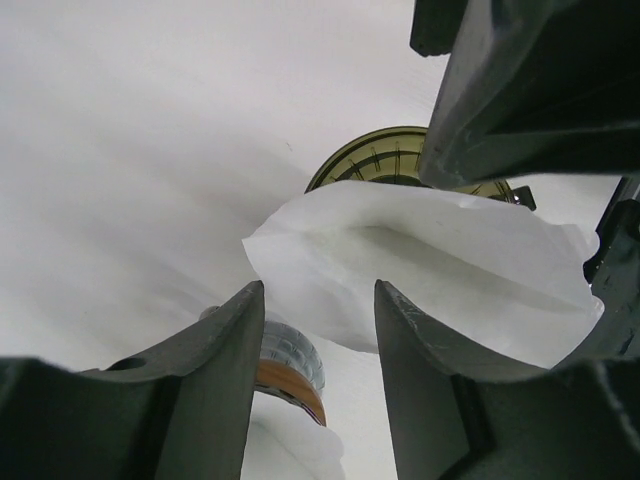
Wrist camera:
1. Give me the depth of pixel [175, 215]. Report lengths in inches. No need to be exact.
15in
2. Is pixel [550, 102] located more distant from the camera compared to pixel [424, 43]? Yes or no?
No
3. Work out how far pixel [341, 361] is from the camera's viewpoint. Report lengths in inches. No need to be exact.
15in
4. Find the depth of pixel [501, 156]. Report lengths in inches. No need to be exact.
4in
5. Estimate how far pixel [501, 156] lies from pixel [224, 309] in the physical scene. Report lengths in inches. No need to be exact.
3in
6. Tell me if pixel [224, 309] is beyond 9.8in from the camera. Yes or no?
No
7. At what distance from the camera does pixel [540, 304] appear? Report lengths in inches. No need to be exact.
6in
